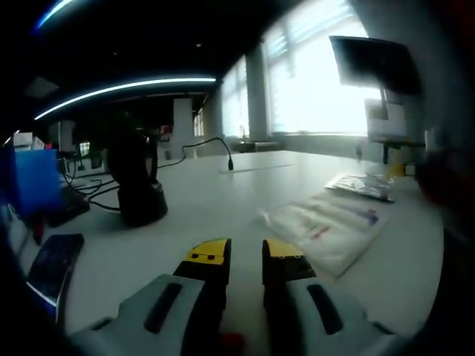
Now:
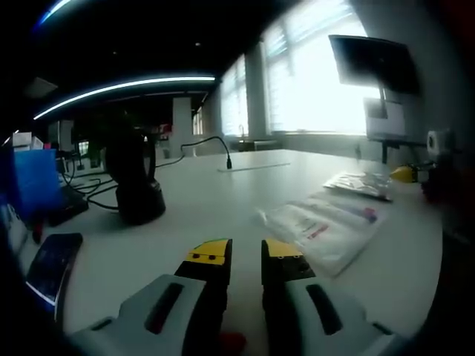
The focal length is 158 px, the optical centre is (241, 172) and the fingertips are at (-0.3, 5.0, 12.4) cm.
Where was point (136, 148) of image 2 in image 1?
[138, 149]
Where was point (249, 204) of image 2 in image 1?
[251, 205]
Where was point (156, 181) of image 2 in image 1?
[158, 182]
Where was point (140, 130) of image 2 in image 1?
[142, 131]
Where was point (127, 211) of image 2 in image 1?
[129, 212]
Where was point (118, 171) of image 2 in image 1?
[120, 172]
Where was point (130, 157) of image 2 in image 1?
[132, 158]
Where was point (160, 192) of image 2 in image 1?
[162, 193]
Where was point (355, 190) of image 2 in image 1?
[356, 191]
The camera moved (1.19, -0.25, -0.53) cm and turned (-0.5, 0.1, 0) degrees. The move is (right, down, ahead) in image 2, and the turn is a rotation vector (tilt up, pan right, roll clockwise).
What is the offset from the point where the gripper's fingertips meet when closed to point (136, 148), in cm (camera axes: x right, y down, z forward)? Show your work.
Same point in image 1: (138, 149)
Lens distortion: too large to triangulate
Depth by eye: about 17.9 cm
Right of the camera: about -14.3 cm
Down from the camera: about -3.2 cm
From the fingertips = (right, down, depth) - fingertips = (-14.3, -3.2, 17.9) - (-0.3, 5.0, 12.4) = (-14.0, -8.2, 5.5) cm
Between the fingers? no
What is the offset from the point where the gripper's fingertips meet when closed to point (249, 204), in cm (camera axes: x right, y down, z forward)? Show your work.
Same point in image 1: (251, 205)
Lens distortion: small
Corrected for the turn = (251, 205) rotated by (0.5, -0.1, 0) degrees = (251, 204)
Shift in x = 251 - 249 = 2 px, too small to triangulate
Depth by eye: about 26.7 cm
Right of the camera = (x - centre x) * depth / focal length = (249 - 241) * 26.7 / 158 = 1.4 cm
Down from the camera = (y - centre y) * depth / focal length = (204 - 172) * 26.7 / 158 = 5.4 cm
From the fingertips = (right, down, depth) - fingertips = (1.4, 5.4, 26.7) - (-0.3, 5.0, 12.4) = (1.7, 0.4, 14.3) cm
Between the fingers? no
